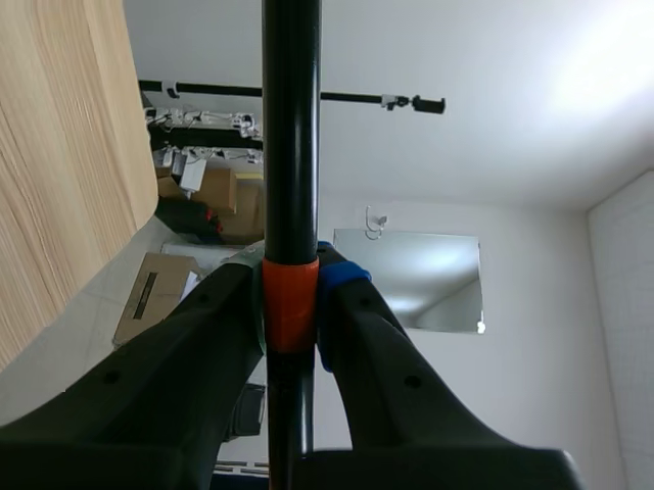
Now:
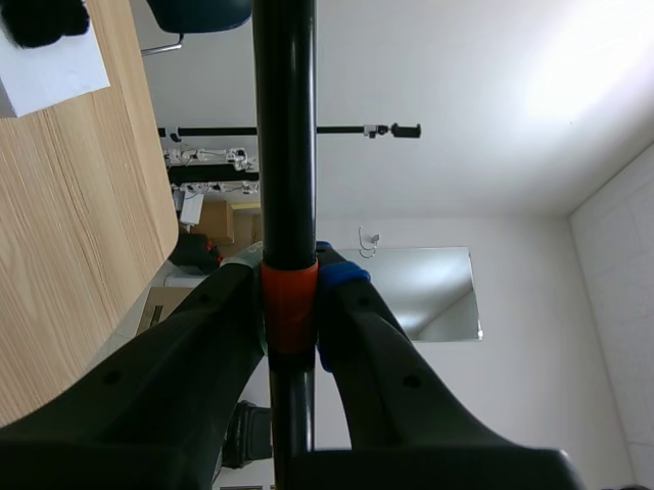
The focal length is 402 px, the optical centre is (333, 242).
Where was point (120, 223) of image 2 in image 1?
[75, 183]
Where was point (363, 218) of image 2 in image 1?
[371, 198]
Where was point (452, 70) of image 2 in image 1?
[482, 44]
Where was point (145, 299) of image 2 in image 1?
[138, 265]
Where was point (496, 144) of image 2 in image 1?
[520, 129]
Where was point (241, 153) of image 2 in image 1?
[248, 119]
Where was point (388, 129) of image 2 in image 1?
[409, 101]
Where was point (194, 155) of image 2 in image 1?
[198, 117]
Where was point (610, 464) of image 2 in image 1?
[602, 469]
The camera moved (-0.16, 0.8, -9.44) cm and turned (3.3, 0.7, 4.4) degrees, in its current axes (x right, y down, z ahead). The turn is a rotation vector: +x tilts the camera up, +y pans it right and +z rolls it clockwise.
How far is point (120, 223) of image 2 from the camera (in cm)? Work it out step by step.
Same point in image 1: (75, 183)
Lens distortion: small
Without the rotation = (75, 183) rotated by (-3.3, -0.7, -4.4) degrees = (67, 226)
Disparity in x = 67 - 120 = -53 px
Pixels from centre = 67 - 333 = -266 px
Depth = (focal length * move right - pixels from centre * move ahead) / disparity = (402 * (-0.16) - (-266) * (-9.44)) / (-53) = (-64.32 - 2511.04) / (-53) = -2575.36 / (-53) = 48.6 cm
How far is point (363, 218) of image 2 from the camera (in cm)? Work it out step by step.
Same point in image 1: (371, 198)
Lens distortion: small
Without the rotation = (371, 198) rotated by (-3.3, -0.7, -4.4) degrees = (363, 219)
Disparity in y = 219 - 218 = 1 px, too small to triangulate
Depth ~ 271.3 cm
